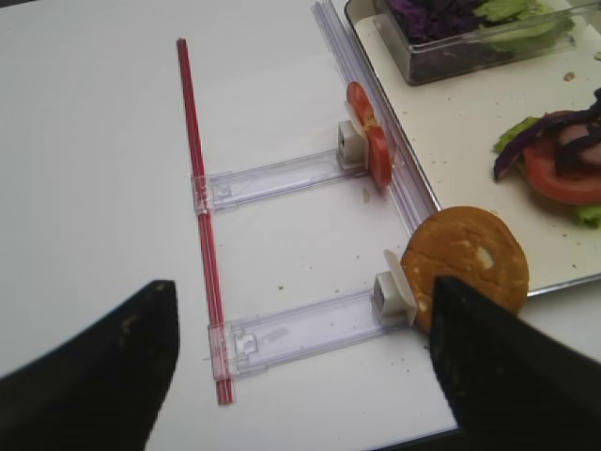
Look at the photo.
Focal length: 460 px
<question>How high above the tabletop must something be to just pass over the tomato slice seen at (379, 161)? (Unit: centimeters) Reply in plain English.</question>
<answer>Measured up from the tabletop, the highest point of the tomato slice seen at (379, 161) is at 5.8 cm.</answer>
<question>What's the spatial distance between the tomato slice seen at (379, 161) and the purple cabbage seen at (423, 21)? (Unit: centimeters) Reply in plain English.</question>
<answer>A string stretched from the tomato slice seen at (379, 161) to the purple cabbage seen at (423, 21) would measure 20.7 cm.</answer>
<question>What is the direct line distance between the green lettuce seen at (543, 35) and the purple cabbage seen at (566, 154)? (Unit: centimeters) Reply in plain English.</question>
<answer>The actual distance between the green lettuce seen at (543, 35) and the purple cabbage seen at (566, 154) is close to 17.3 cm.</answer>
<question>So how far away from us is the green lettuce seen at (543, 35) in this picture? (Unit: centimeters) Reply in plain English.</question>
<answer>The camera is separated from the green lettuce seen at (543, 35) by 44.8 cm.</answer>
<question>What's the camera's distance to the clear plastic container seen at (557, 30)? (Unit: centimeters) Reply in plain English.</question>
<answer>The clear plastic container seen at (557, 30) sits 45.3 cm from the camera.</answer>
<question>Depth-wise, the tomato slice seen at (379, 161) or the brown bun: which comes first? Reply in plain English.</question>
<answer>When the tomato slice seen at (379, 161) and the brown bun are compared by distance to the camera, the closer is the brown bun.</answer>
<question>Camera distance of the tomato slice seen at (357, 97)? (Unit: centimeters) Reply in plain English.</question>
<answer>From where the picture was taken, the tomato slice seen at (357, 97) is about 37.3 cm away.</answer>
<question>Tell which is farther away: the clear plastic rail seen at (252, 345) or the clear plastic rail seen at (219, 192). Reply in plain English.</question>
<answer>For the clear plastic rail seen at (252, 345) versus the clear plastic rail seen at (219, 192), the deeper object is the clear plastic rail seen at (219, 192).</answer>
